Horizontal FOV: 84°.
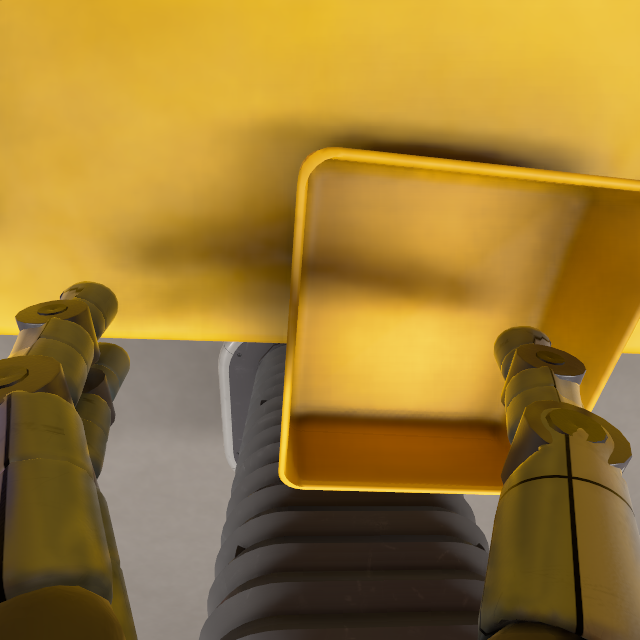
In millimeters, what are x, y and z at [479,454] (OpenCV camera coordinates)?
(78, 66, 173)

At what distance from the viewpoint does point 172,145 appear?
132 millimetres

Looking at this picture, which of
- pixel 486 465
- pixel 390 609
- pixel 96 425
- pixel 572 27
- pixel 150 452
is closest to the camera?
pixel 96 425

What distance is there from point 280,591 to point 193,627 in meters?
1.821

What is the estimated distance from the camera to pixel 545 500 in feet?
0.198

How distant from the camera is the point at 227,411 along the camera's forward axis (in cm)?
78.4

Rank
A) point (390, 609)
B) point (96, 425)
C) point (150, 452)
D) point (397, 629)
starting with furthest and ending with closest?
point (150, 452)
point (390, 609)
point (397, 629)
point (96, 425)

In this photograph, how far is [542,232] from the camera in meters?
0.149

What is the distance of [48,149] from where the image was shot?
13.1 cm

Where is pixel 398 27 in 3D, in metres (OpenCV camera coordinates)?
(0.027, -0.099, 0.120)

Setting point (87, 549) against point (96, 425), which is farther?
point (96, 425)

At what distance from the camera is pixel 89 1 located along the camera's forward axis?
0.373ft

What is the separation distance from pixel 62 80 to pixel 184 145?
4.3cm

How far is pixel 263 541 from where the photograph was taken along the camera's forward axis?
349 mm

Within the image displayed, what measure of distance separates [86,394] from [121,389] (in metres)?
1.096

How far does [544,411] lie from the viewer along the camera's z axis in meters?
0.082

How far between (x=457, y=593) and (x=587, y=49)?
1.244ft

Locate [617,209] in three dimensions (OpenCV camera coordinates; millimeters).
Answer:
(109, -40, 130)

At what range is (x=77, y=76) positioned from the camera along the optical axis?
0.122 m

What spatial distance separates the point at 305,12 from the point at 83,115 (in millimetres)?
85

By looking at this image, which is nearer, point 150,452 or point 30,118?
point 30,118

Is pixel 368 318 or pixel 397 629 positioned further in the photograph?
pixel 397 629
